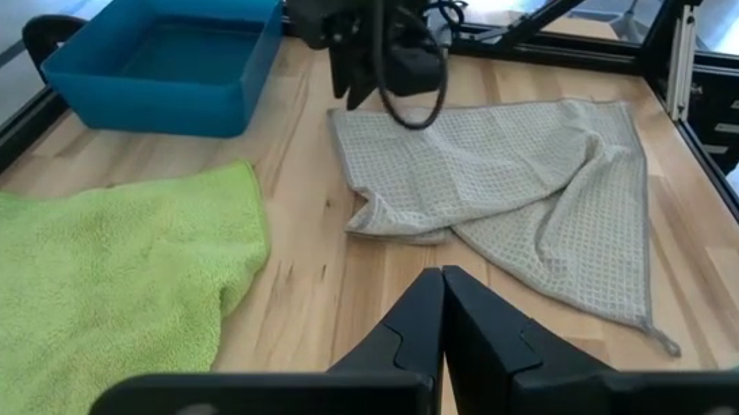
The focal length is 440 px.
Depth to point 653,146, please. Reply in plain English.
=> Along the camera's viewing axis, point 653,146 is 20.4 inches out.
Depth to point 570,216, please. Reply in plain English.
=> Along the camera's viewing axis, point 570,216 is 16.6 inches out.
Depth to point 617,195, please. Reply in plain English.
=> Along the camera's viewing axis, point 617,195 is 17.8 inches out.
